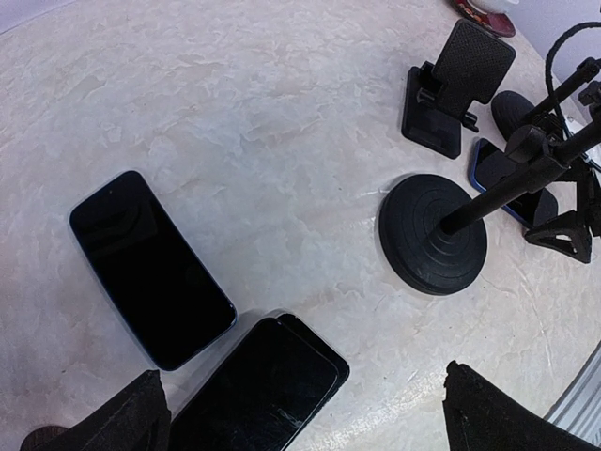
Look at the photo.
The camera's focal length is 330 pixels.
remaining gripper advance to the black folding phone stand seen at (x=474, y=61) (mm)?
234mm.

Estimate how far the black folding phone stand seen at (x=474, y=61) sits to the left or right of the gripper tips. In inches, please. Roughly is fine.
6in to the right.

